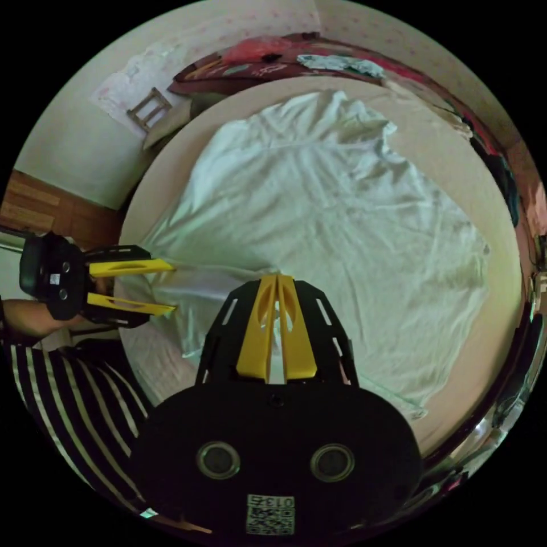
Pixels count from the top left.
Q: does the spot at pixel (148, 386) sit closer to the lens than the spot at pixel (397, 246) does
Reply YES or NO.
A: NO
Q: how far away is the spot at pixel (236, 273) from the camera in this shot
A: 20.4 centimeters
Q: farther from camera: the spot at pixel (399, 219) or the spot at pixel (225, 184)?
A: the spot at pixel (225, 184)
